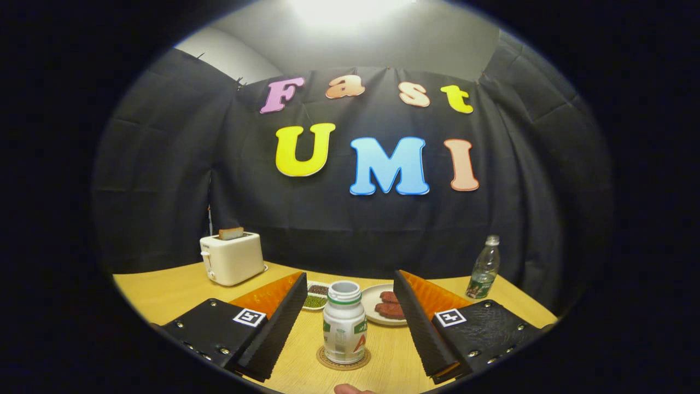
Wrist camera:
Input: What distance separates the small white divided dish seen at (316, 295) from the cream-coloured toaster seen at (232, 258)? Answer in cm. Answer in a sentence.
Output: A straight line from the small white divided dish seen at (316, 295) to the cream-coloured toaster seen at (232, 258) would be 31.2 cm long.
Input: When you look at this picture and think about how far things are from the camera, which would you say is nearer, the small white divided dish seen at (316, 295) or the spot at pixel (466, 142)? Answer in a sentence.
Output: Of the small white divided dish seen at (316, 295) and the spot at pixel (466, 142), the shallower in depth is the small white divided dish seen at (316, 295).
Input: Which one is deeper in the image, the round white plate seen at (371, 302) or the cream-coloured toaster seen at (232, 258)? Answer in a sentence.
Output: Between the cream-coloured toaster seen at (232, 258) and the round white plate seen at (371, 302), the greater distance from the camera belongs to the cream-coloured toaster.
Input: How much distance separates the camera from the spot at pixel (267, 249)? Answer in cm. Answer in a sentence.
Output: The spot at pixel (267, 249) has a depth from the camera of 86.4 cm.
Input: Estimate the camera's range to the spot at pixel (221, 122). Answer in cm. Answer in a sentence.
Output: Measured from the camera, the spot at pixel (221, 122) is 97.2 cm away.
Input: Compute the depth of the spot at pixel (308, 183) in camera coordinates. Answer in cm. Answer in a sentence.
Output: The spot at pixel (308, 183) has a depth from the camera of 84.5 cm.
